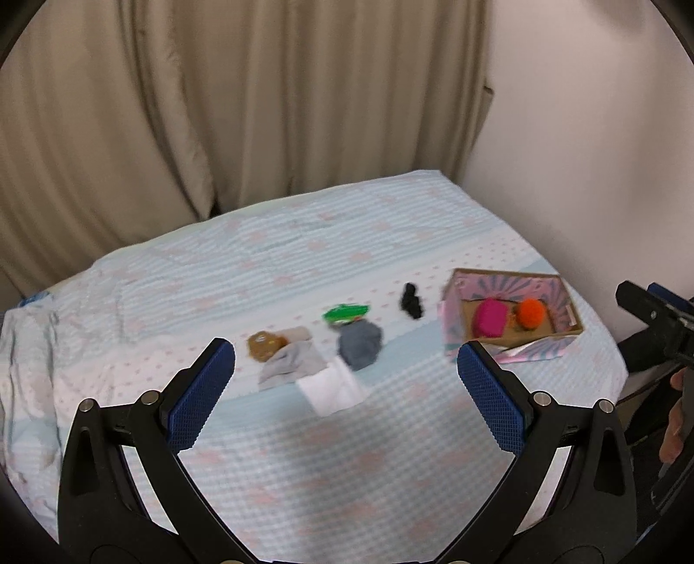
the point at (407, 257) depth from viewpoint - 69.0 cm
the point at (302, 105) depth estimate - 74.5 cm
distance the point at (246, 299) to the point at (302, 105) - 62.4 cm
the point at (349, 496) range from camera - 31.4 cm
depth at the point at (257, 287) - 59.8 cm
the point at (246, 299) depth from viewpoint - 57.3 cm
